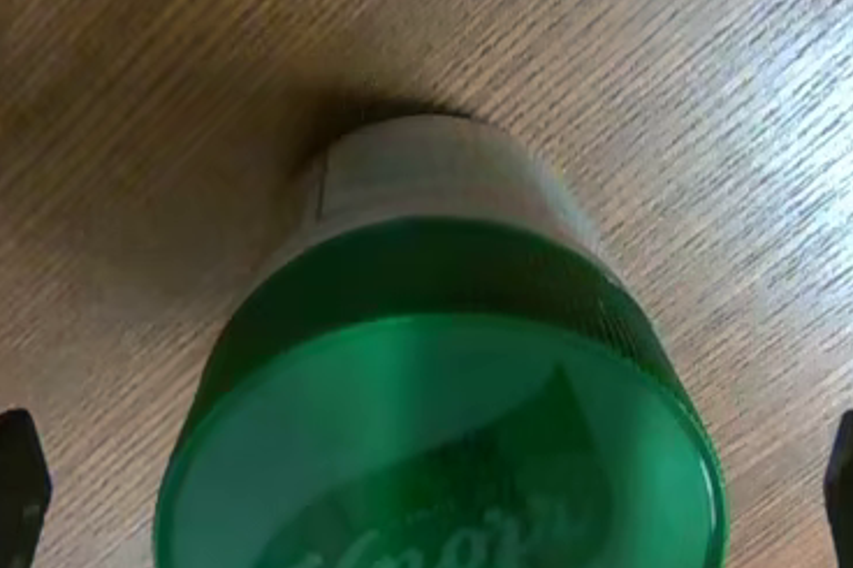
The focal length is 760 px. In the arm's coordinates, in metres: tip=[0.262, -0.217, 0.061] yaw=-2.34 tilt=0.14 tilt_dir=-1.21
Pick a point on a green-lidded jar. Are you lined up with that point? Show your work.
Green-lidded jar: pixel (441, 434)
Going straight down, the gripper lands at: (443, 452)
Offset right in the picture ≈ -0.001 m
Offset up in the picture ≈ 0.011 m
Picture right, in the arm's axes = (cos(yaw), sin(yaw)) = (cos(-2.34), sin(-2.34)) = (-0.696, -0.718)
Picture up, in the arm's axes = (-sin(yaw), cos(yaw)) = (0.718, -0.696)
Move = offset right · picture right + offset up · picture up = -0.001 · (-0.696, -0.718) + 0.011 · (0.718, -0.696) = (0.009, -0.007) m
New position = tip + move = (0.262, -0.217) + (0.009, -0.007) = (0.271, -0.224) m
Length of the move = √(0.009² + (-0.007)²) = 0.011 m
Lined up (within 0.02 m)? 0.011 < 0.02, so yes
